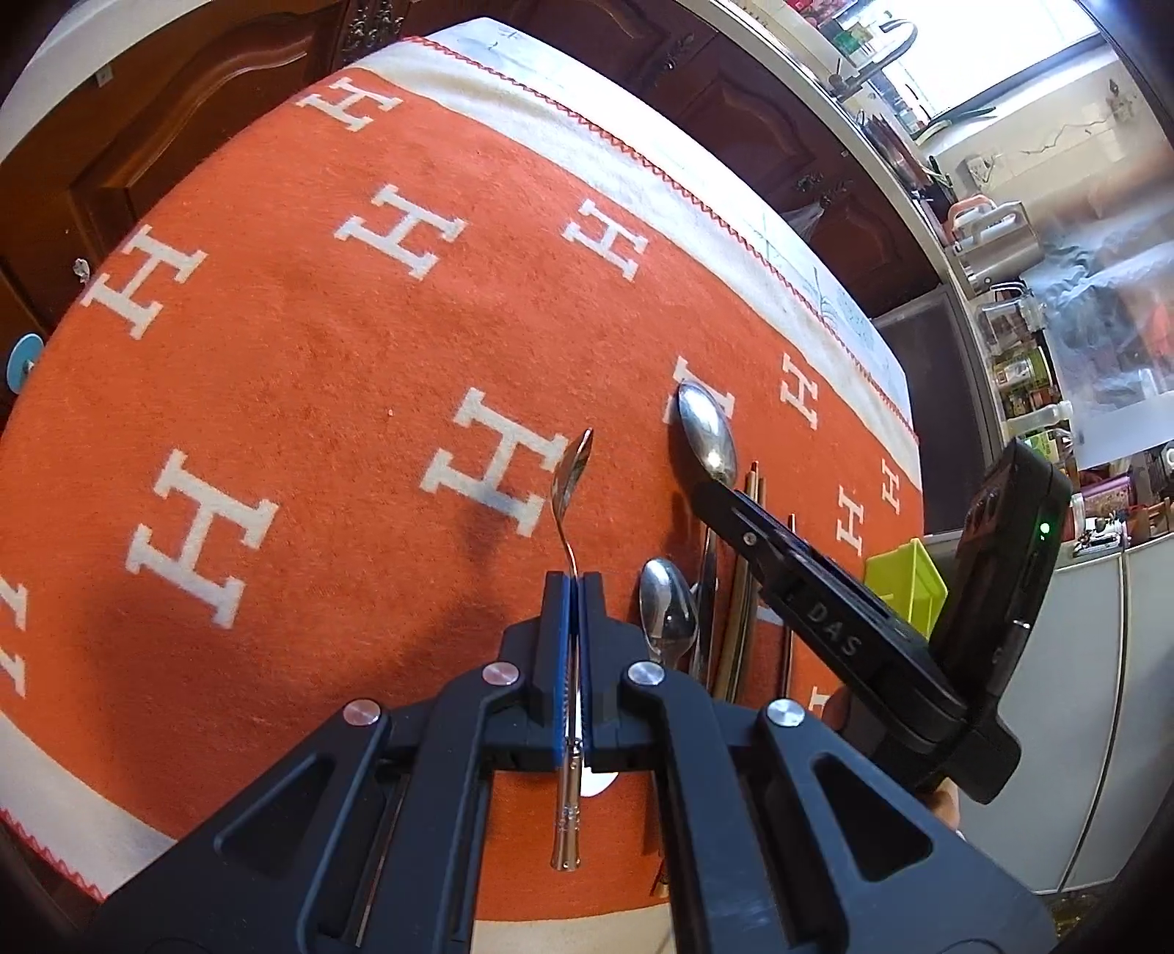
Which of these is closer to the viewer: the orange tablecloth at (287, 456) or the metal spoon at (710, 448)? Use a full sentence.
Of the orange tablecloth at (287, 456) and the metal spoon at (710, 448), the lower depth value goes to the orange tablecloth.
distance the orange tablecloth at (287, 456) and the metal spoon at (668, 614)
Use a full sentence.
distance from the orange tablecloth at (287, 456) to the metal spoon at (668, 614) is roughly 162mm
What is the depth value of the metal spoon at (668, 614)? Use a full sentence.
In camera coordinates, the metal spoon at (668, 614) has a depth of 183mm.
